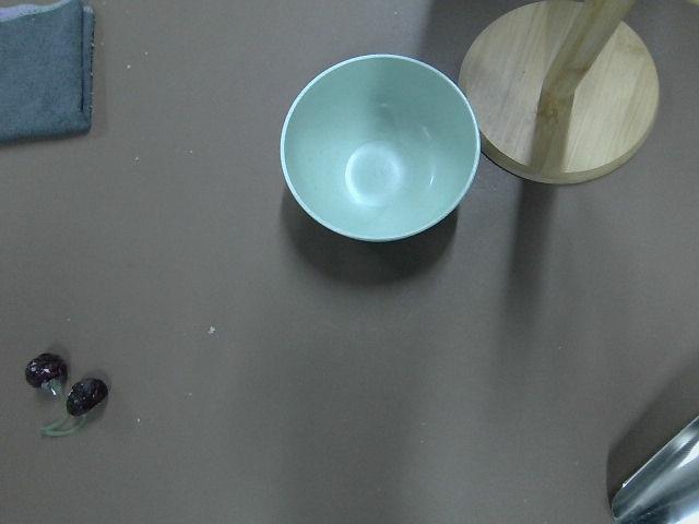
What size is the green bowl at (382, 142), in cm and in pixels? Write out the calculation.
Real span ≈ 13.2 cm
Opposite edges: (281, 147), (478, 147)
Span in pixels = 478 − 281 = 197 px
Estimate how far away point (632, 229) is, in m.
0.368
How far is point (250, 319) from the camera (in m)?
0.380
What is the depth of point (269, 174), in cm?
40.1
